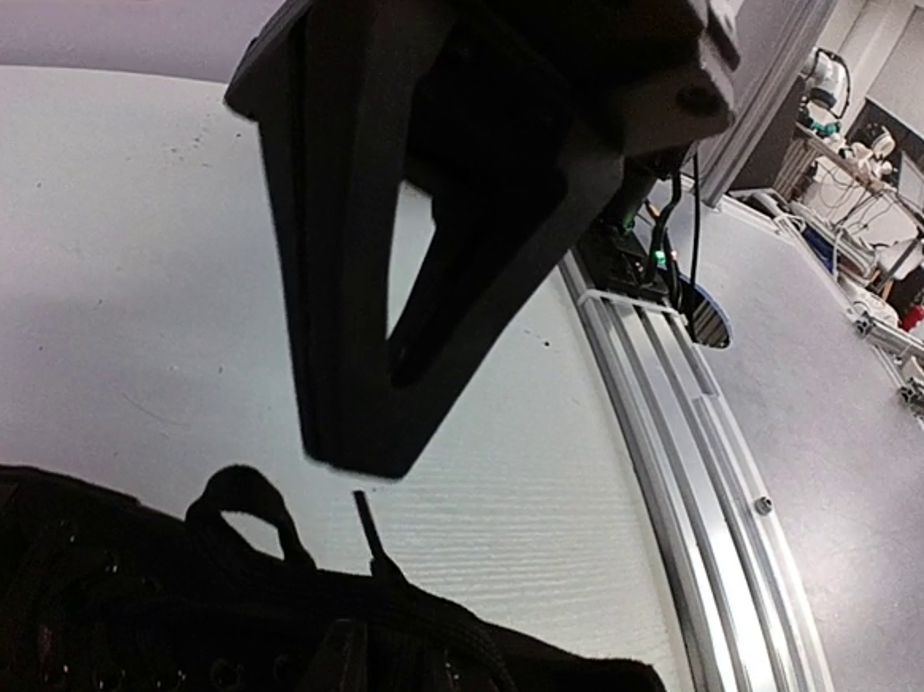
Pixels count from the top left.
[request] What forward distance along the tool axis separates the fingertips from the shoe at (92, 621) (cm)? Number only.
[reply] 1.2
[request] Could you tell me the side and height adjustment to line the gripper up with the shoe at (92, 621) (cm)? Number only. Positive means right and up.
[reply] -8.2, -2.4
